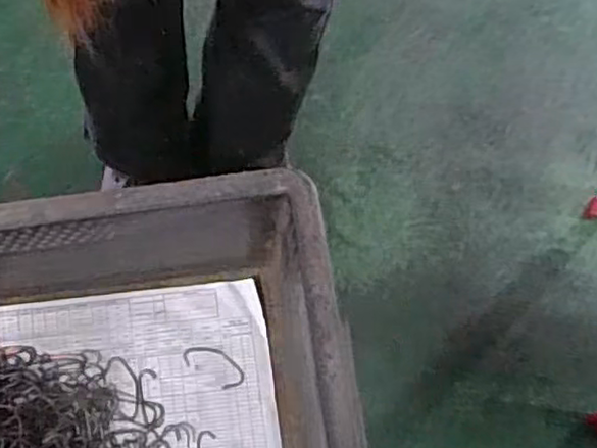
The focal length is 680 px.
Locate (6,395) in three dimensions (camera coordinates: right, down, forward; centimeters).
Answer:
(-16.9, 9.9, 36.8)

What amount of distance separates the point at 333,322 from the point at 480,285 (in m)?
0.689

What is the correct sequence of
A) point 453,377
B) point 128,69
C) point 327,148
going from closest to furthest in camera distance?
point 128,69 → point 453,377 → point 327,148

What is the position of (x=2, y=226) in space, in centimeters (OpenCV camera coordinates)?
(-13.8, 0.1, 30.0)

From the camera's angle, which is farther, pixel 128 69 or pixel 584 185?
pixel 584 185

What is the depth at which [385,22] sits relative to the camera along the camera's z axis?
1090 millimetres

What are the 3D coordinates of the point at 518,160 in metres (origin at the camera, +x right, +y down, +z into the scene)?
(0.302, -0.086, 1.021)

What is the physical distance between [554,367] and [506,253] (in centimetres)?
15.9

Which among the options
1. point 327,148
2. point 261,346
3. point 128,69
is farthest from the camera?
point 327,148

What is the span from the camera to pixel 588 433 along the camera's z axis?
2.965 ft

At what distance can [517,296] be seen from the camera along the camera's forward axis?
3.108 feet

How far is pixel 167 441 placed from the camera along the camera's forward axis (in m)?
0.380

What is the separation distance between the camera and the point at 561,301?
960 mm

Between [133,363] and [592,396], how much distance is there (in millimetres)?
720

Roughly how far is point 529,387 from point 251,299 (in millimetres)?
619

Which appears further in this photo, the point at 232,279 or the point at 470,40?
the point at 470,40

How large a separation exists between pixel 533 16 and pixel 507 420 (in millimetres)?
619

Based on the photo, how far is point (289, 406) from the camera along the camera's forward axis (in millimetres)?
391

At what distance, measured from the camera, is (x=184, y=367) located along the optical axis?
39.3 cm

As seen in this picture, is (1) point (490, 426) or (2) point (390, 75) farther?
(2) point (390, 75)

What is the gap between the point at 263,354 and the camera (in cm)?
39.9

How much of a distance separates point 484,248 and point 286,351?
2.036 ft

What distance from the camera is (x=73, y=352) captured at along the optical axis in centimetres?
39.0
